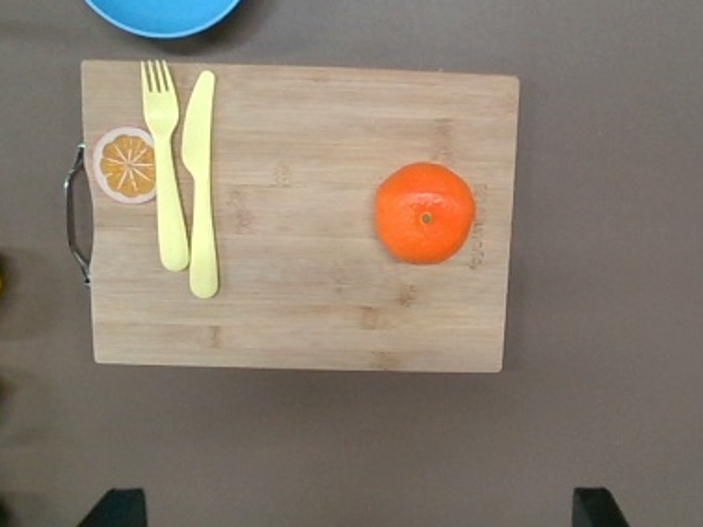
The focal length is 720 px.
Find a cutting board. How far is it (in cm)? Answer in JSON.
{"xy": [313, 297], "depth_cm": 56.8}
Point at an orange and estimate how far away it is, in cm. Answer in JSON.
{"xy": [424, 209], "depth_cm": 50.1}
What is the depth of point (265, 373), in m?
0.589
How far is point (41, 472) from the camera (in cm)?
59.5
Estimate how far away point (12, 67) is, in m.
0.539
